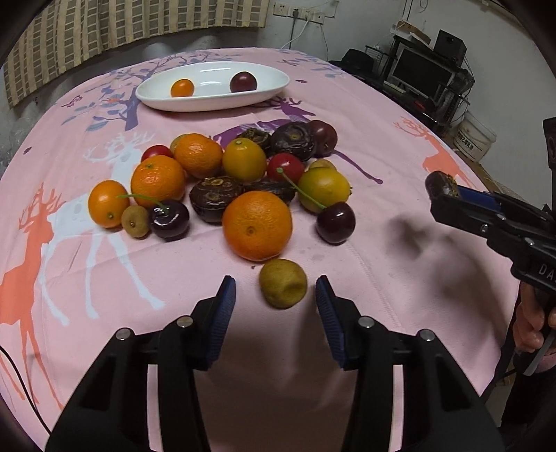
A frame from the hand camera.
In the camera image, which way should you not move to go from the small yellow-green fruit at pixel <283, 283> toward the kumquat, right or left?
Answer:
right
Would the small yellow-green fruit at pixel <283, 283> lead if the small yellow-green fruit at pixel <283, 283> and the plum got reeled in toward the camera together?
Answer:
yes
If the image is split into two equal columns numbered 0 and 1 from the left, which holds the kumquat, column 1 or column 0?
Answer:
column 0
